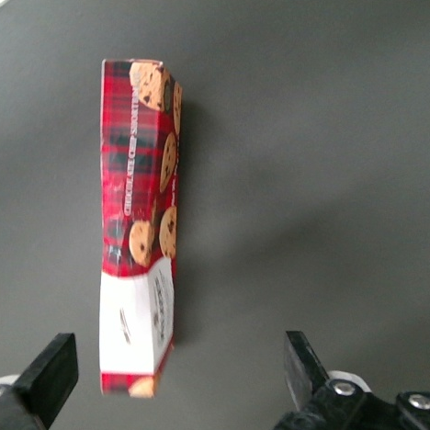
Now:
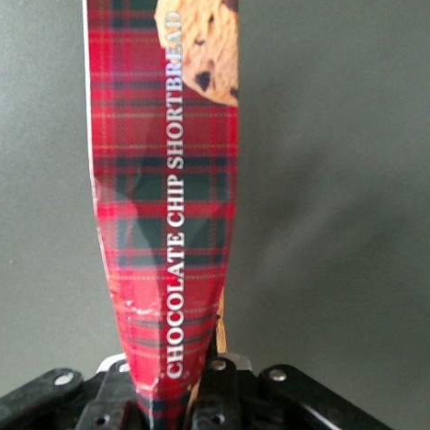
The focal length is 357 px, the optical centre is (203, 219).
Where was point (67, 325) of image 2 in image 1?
[85, 218]
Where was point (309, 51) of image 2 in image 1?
[248, 77]
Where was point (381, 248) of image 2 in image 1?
[272, 195]
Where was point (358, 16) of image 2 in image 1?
[278, 61]
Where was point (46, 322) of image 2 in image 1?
[72, 215]
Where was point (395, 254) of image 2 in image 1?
[278, 200]
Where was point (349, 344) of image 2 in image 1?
[247, 246]
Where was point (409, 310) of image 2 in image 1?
[281, 231]
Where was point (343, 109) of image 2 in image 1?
[262, 114]
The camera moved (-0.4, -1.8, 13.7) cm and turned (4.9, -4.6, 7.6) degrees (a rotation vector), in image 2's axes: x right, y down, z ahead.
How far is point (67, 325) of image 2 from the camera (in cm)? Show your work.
In image 1: (85, 218)
Lens distortion: small
Without the rotation = (85, 218) rotated by (-4.9, 4.6, -7.6) degrees = (118, 262)
Shift in y = 262 - 325 = -63 px
Pixels from centre = 262 - 219 = 43 px
Depth = (focal length * move down - pixels from centre * move ahead) / shift = (357 * (-1.8) - 43 * 13.7) / (-63) = (-642.6 - 589.1) / (-63) = -1231.7 / (-63) = 19.6 cm
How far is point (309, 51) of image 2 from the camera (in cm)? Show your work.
In image 1: (248, 77)
Lens distortion: small
Without the rotation = (248, 77) rotated by (-4.9, 4.6, -7.6) degrees = (259, 103)
Shift in y = 103 - 51 = 52 px
Pixels from centre = 103 - 219 = -116 px
Depth = (focal length * move down - pixels from centre * move ahead) / shift = (357 * (-1.8) - (-116) * 13.7) / 52 = (-642.6 - (-1589.2)) / 52 = 946.6 / 52 = 18.2 cm
